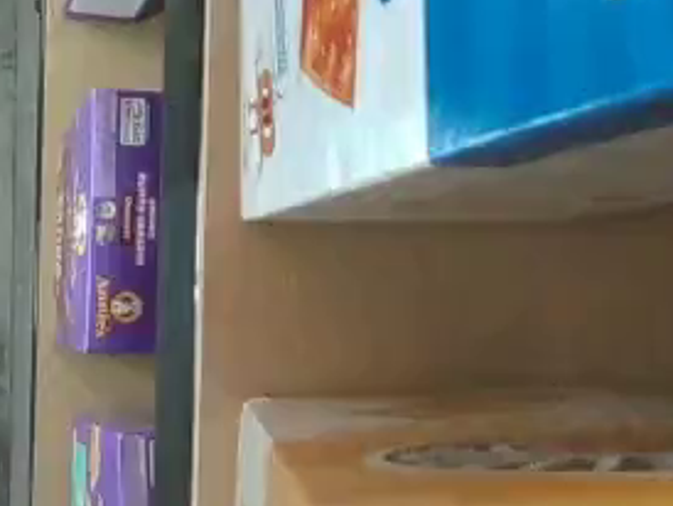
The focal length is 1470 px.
Looking at this photo, what's the depth of point (165, 384), in cm? Point (165, 384) sits about 38 cm away.
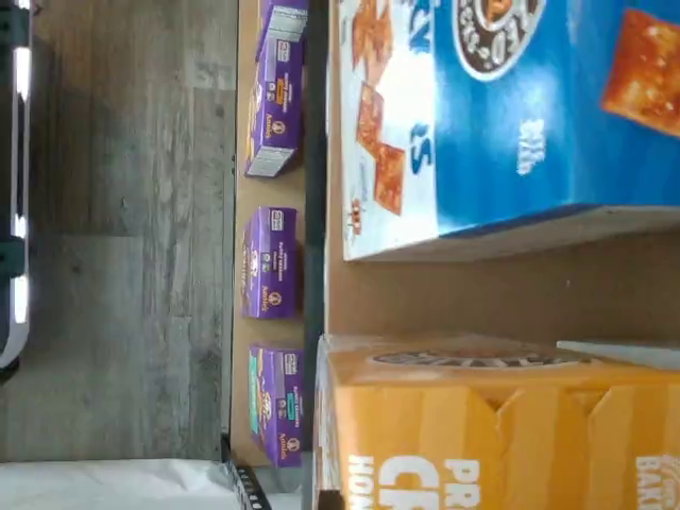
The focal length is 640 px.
Looking at this photo, what's the depth of point (623, 138), in cm? Point (623, 138) sits about 14 cm away.
